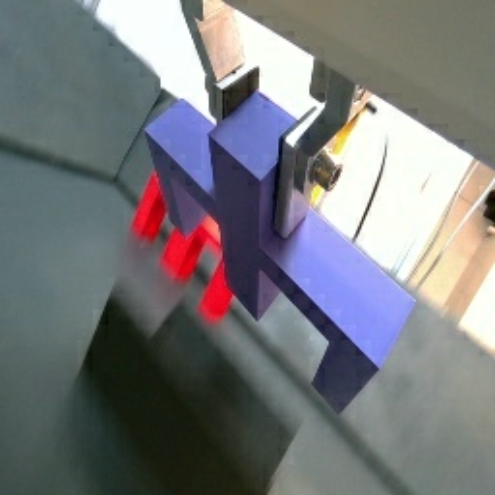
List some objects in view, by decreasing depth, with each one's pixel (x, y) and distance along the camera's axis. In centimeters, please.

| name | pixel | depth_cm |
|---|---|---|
| red plastic block | [147, 221] | 40.4 |
| red plastic block | [215, 302] | 35.1 |

